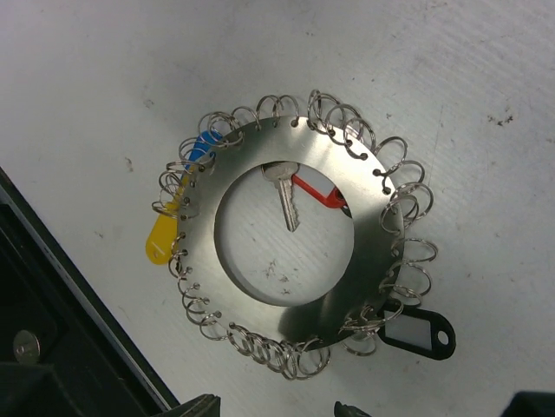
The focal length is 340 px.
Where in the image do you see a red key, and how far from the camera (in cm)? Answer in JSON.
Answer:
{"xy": [316, 194], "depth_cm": 19.4}

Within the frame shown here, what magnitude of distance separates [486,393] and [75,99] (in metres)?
0.319

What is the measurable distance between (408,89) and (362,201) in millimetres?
62

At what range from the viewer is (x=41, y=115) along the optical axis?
0.260 m

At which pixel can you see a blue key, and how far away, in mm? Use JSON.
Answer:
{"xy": [201, 148], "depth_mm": 213}

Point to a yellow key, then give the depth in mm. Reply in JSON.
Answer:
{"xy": [160, 239], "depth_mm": 233}

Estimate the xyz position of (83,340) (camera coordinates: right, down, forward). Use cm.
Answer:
(-15.0, 10.4, 26.5)

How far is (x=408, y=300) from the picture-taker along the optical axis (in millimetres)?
184

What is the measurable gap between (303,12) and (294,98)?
46 mm

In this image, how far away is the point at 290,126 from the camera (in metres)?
0.194

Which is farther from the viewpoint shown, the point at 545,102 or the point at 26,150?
the point at 26,150

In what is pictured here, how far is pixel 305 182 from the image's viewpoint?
0.197 meters

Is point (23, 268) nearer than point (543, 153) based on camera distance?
No

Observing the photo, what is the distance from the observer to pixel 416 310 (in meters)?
0.183

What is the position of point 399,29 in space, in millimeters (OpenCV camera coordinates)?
(63, -90, 171)

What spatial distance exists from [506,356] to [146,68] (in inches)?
10.57

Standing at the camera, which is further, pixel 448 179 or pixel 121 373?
pixel 121 373

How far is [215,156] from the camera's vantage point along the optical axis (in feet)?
0.683

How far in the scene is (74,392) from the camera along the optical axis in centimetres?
27.4

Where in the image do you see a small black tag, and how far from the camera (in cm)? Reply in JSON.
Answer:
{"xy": [416, 334], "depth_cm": 18.5}

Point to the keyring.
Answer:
(368, 261)

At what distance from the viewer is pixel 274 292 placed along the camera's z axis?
0.211m
